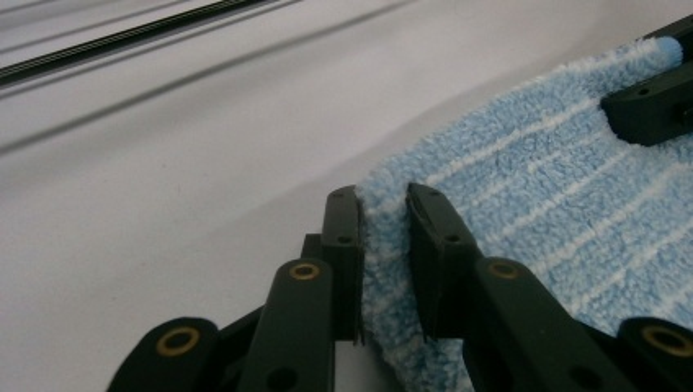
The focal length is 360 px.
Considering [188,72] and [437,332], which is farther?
[188,72]

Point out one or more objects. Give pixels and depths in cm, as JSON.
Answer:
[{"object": "blue towel", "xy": [556, 203], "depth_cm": 10.3}]

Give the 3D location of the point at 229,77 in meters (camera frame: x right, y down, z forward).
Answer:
(-0.044, -0.045, 0.133)

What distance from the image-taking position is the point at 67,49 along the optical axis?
0.415ft

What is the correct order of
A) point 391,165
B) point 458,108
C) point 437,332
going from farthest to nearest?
point 458,108 > point 391,165 > point 437,332

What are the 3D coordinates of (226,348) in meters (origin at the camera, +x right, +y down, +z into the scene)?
(-0.021, 0.026, 0.060)

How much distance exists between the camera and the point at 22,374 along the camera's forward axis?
87mm

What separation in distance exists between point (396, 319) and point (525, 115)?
0.080 meters

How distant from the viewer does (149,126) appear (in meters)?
0.120

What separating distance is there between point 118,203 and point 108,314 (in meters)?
0.033

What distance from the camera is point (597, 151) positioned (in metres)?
0.117

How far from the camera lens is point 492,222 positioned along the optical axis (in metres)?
0.098

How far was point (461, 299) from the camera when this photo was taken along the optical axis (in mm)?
72

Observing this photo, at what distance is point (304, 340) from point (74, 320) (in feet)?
0.260

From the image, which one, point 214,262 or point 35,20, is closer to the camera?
point 214,262

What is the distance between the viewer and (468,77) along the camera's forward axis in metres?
0.151

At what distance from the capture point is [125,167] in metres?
0.113

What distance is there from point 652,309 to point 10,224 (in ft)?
0.585
